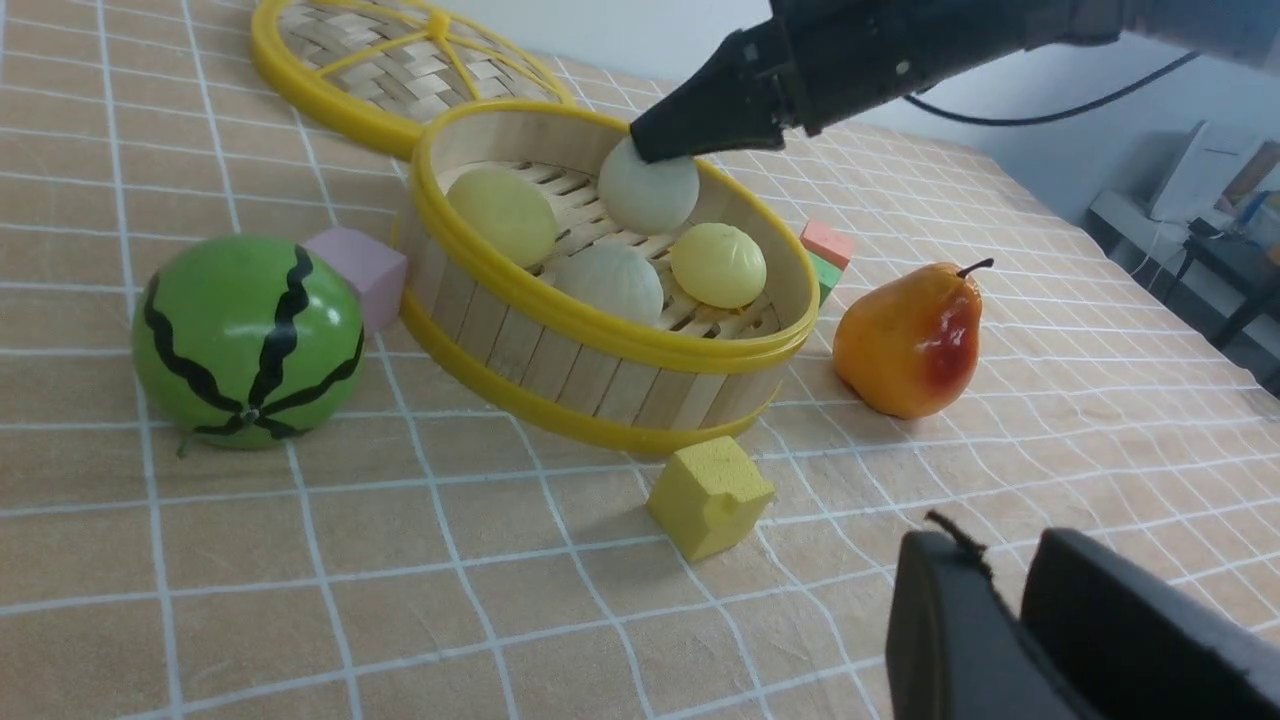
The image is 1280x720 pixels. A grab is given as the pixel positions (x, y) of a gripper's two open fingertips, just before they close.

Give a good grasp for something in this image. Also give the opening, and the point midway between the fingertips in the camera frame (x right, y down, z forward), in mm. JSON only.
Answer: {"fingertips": [[658, 464], [727, 570]], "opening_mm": 60, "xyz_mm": [20, 62, 389]}

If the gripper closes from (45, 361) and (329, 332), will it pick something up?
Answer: No

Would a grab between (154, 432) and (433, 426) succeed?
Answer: No

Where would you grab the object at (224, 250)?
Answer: [[113, 347], [369, 329]]

